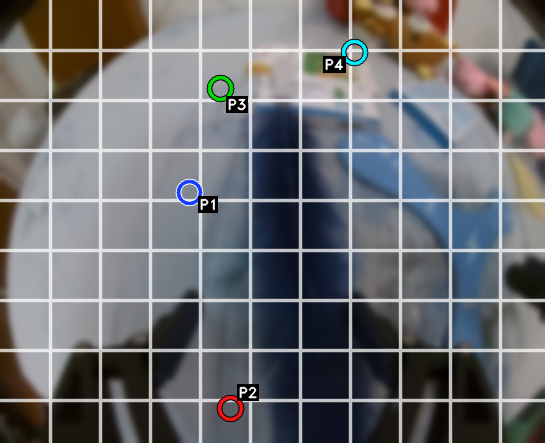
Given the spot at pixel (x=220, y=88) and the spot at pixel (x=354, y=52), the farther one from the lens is the spot at pixel (x=354, y=52).
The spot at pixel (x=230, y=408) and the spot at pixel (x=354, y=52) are 46 cm apart.
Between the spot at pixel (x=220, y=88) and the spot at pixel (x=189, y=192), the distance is 14 cm.
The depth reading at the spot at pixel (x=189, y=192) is 17 cm.
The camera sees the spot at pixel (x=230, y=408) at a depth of 11 cm.
